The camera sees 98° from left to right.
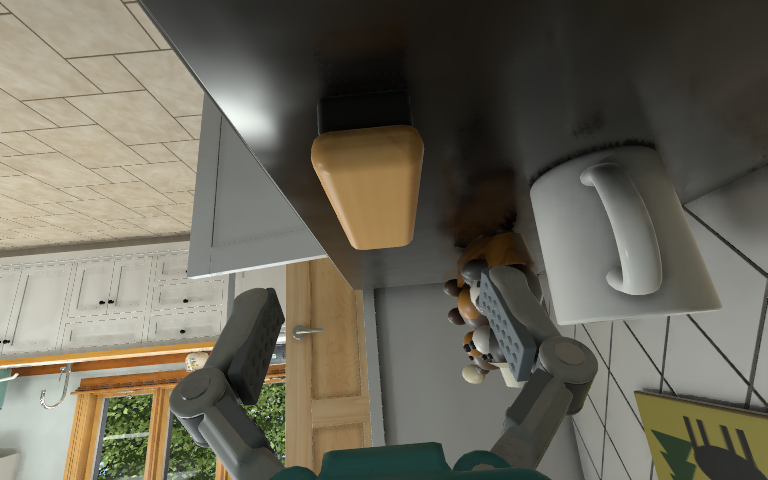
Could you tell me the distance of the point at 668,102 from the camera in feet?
0.525

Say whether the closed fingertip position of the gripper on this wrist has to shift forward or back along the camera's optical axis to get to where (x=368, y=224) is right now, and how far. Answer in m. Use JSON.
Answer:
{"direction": "forward", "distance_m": 0.062}

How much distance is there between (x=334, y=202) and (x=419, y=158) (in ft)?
0.154

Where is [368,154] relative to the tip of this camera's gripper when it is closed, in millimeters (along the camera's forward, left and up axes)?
(3, 4, 50)

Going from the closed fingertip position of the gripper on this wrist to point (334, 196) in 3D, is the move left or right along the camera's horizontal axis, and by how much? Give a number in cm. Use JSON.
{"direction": "left", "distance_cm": 2.0}

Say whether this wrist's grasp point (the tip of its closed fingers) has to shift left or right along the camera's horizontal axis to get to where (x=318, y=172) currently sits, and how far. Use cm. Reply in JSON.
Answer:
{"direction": "left", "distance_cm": 2.4}

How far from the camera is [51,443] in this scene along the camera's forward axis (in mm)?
2861

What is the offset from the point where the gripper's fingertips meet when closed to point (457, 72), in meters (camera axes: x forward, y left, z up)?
(0.012, -0.030, 0.084)

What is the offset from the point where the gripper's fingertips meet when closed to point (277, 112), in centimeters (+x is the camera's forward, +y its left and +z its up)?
(2.5, 4.4, 7.3)

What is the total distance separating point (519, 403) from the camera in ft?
0.240

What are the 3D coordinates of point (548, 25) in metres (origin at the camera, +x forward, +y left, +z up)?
(0.114, -0.056, 0.073)

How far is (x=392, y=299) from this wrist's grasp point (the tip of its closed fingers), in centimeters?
49.1

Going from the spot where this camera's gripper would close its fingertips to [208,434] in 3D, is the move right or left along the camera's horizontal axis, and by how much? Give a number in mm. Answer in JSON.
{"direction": "left", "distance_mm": 38}

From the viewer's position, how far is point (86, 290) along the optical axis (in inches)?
101.62

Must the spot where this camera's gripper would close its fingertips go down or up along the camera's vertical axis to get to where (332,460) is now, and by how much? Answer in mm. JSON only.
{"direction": "down", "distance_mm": 20}

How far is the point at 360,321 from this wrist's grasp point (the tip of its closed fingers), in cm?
146.6

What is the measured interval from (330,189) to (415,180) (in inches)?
1.41

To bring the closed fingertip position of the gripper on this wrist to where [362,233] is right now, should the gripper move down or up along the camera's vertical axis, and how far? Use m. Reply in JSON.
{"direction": "up", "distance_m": 0.022}

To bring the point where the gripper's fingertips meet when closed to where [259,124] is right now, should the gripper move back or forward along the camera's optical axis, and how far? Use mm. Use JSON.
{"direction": "forward", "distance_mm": 32}

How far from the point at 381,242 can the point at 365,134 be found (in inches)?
3.91
